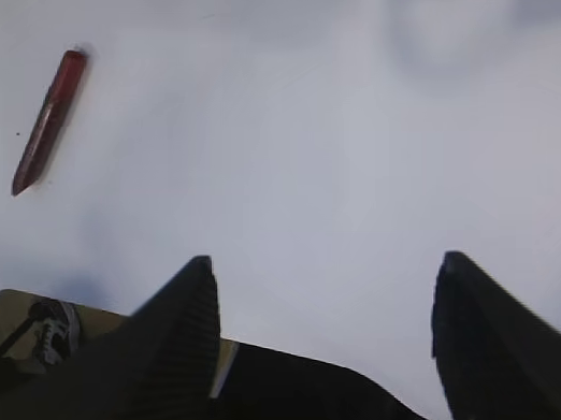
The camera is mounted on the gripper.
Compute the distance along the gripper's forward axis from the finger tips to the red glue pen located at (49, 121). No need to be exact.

23 cm.

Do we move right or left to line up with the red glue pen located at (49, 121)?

Left.

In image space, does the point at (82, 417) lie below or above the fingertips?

Below.

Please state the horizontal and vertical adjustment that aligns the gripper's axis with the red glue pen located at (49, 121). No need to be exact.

Left: 17 cm, then down: 5 cm.

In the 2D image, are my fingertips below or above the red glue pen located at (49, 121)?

Below.

